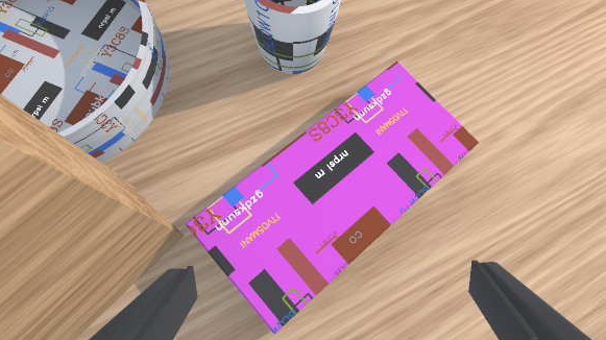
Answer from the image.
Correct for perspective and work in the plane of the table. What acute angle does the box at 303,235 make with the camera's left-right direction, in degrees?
41 deg
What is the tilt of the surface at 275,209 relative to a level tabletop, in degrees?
0 deg
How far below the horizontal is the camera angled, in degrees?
71 deg
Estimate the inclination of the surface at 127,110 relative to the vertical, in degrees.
1 deg
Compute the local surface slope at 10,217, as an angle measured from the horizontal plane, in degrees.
90 deg
